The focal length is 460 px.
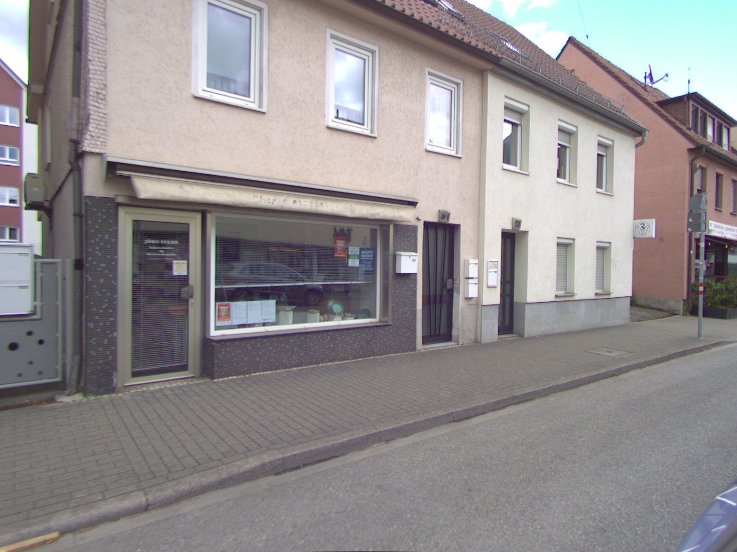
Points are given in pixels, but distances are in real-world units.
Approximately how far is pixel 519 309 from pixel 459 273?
6.89 ft

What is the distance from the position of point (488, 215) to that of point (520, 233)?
144cm

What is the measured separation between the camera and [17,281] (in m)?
4.73

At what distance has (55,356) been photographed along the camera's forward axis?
4.97 meters

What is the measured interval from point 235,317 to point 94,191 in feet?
7.23

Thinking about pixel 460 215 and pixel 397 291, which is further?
pixel 460 215

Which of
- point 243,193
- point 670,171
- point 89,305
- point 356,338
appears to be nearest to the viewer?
point 89,305

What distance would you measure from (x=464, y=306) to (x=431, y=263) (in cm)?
105

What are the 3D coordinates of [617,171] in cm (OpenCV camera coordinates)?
(658, -266, 1210)

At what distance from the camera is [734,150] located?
18.9m

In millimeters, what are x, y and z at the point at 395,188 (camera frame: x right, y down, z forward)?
(452, -1377, 7460)

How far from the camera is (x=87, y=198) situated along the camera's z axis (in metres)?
4.81

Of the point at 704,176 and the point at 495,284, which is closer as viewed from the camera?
the point at 495,284

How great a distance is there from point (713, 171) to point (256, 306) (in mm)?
18150

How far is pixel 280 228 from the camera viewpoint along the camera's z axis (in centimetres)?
1084

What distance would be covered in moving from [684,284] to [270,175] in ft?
50.5

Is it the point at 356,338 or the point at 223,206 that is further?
the point at 356,338

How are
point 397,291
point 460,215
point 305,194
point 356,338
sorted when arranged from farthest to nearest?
point 460,215 > point 397,291 > point 356,338 > point 305,194

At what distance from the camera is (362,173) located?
7.04 metres

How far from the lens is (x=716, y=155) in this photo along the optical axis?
16936mm

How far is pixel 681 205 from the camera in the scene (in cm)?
1558

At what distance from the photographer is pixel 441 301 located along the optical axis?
8499mm

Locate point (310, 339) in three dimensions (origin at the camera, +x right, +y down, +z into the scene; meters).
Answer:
(-0.83, 0.87, 6.54)
